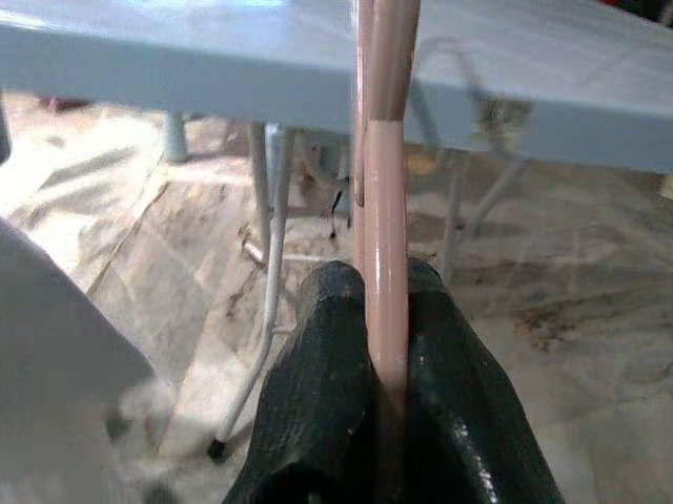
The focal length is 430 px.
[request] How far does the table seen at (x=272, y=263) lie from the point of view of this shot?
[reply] Somewhere near 80.8 centimeters.
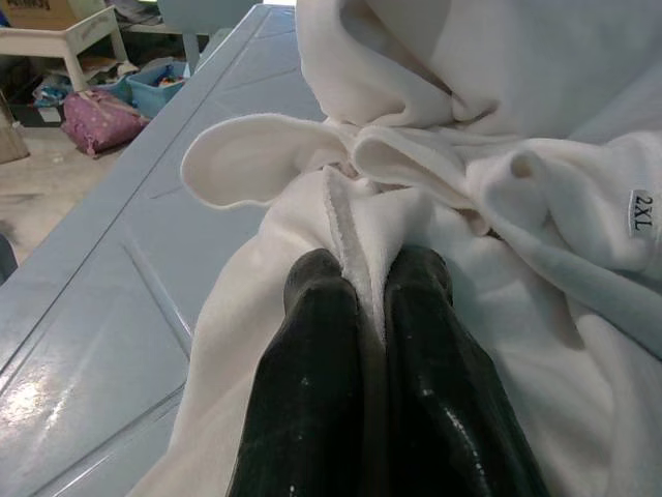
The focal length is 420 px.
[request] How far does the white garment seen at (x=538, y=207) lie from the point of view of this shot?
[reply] Somewhere near 10.7 centimeters.
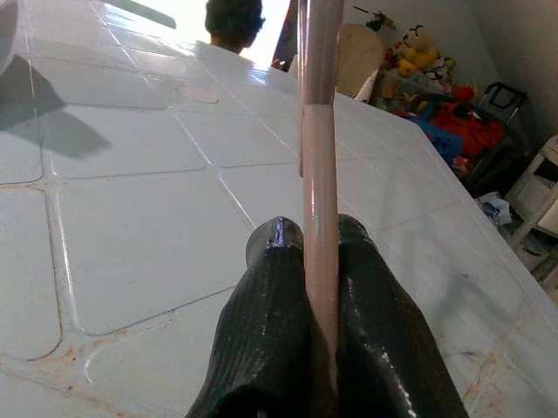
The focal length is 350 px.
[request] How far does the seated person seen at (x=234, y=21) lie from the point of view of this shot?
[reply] Somewhere near 102.7 centimeters.
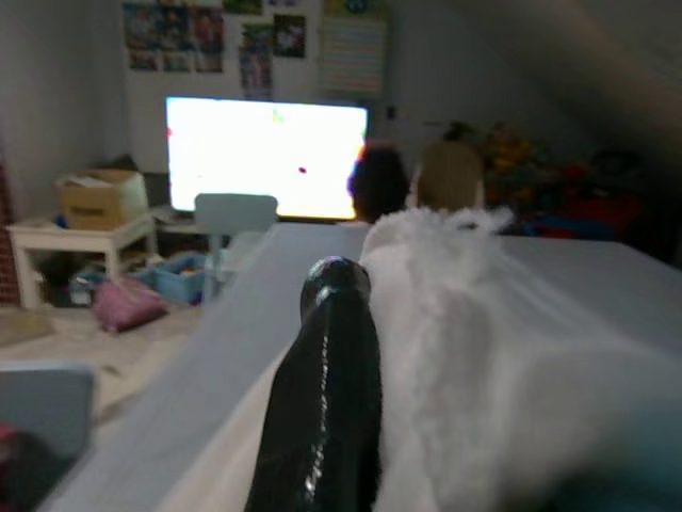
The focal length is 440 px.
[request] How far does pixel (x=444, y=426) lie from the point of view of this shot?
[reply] Somewhere near 6.6 centimeters.
